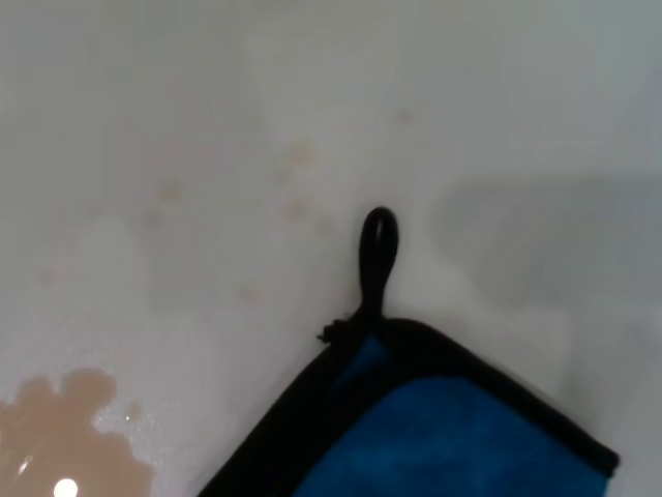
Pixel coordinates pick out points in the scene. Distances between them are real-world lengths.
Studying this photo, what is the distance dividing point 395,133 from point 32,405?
0.544ft

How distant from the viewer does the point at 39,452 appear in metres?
0.216

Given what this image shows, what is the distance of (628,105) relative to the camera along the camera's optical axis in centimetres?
27.0

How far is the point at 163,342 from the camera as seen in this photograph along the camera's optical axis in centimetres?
22.6

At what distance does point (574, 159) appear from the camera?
260mm

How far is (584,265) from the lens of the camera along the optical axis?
25.6 centimetres

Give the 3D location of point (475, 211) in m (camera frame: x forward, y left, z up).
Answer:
(0.252, -0.055, 0.015)

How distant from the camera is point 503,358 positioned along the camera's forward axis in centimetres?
24.7

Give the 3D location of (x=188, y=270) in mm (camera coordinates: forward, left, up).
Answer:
(230, 55, -8)

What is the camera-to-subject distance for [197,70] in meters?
0.240

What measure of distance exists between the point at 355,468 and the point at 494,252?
9.9 cm

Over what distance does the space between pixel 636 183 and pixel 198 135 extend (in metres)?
0.180

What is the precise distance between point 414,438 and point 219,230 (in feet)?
0.347

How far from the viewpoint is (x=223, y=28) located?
247mm

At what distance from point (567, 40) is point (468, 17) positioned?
0.045 m

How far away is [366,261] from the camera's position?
24.0 centimetres

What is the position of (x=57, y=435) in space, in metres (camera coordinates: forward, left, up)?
(0.218, 0.097, -0.064)

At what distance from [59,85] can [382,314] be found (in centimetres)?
14.7
